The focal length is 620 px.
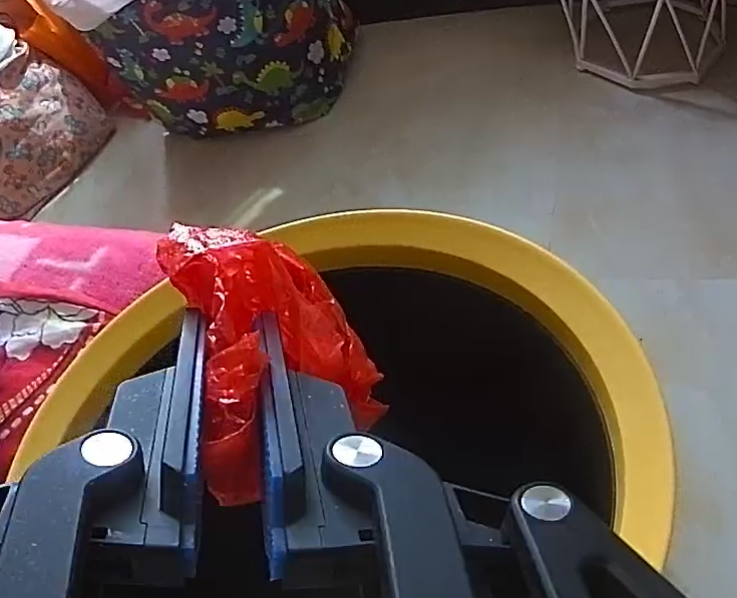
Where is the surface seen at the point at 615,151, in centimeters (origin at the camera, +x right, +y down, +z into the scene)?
(42.7, -22.5, 96.5)

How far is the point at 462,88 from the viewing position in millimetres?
1192

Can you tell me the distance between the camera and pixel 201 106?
1.22m

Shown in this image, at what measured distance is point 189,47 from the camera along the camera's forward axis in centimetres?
107.4

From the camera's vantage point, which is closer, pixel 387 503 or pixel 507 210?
pixel 387 503

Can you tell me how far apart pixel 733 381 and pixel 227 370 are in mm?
756

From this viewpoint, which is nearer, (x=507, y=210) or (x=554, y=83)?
(x=507, y=210)

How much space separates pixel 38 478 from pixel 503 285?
0.22 meters

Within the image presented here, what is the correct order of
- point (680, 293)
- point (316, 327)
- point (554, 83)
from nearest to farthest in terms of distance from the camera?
point (316, 327) → point (680, 293) → point (554, 83)

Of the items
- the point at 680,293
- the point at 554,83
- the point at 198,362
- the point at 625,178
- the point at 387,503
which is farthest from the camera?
the point at 554,83

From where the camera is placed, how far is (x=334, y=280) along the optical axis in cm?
30.4

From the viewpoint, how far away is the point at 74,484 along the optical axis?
7.1 centimetres

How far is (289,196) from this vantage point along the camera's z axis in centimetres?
114.9

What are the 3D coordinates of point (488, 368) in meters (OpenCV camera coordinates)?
(0.059, 0.034, 0.295)

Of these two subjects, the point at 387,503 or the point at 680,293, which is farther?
the point at 680,293

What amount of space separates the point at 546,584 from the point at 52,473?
0.06 metres

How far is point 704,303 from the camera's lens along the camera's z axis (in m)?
0.75

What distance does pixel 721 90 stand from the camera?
0.95 m

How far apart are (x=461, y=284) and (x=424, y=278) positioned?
2.0 centimetres

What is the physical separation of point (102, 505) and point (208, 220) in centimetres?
115.2

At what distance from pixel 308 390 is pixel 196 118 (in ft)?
4.20

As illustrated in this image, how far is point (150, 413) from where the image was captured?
0.09 meters

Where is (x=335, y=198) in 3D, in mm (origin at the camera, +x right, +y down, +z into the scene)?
(-60, -182, 1114)
